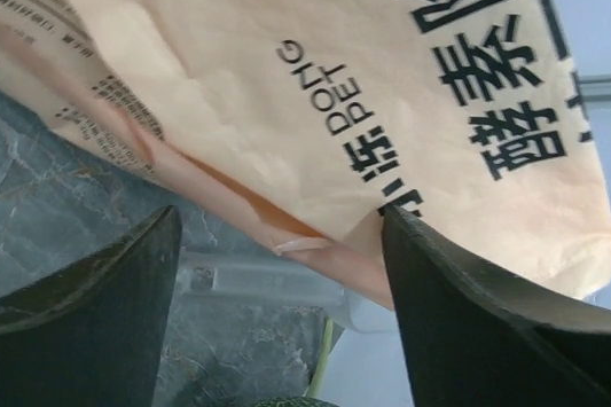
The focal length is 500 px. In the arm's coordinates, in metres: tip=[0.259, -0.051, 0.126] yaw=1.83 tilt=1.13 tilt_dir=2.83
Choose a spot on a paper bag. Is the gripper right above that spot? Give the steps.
Paper bag: pixel (320, 21)
Spot straight below the gripper: (280, 218)
Gap right in the picture: about -0.017 m, after correcting for the viewing angle (in raw pixels, the point is right of the landing spot)
Gap up in the picture: about 0.051 m
Picture right, in the arm's axes = (cos(yaw), sin(yaw)) = (cos(1.83), sin(1.83)) = (-0.256, 0.967)
Picture up, in the arm's axes = (-sin(yaw), cos(yaw)) = (-0.967, -0.256)
Move = gap right * picture right + gap up * picture up = -0.017 * (-0.256, 0.967) + 0.051 * (-0.967, -0.256) = (-0.045, -0.029) m
New position = tip + move = (0.259, -0.051) + (-0.045, -0.029) = (0.214, -0.080) m
Length of the move = sqrt((-0.045)^2 + (-0.029)^2) = 0.054 m
Lined up (within 0.02 m)? 0.054 >= 0.02, so no
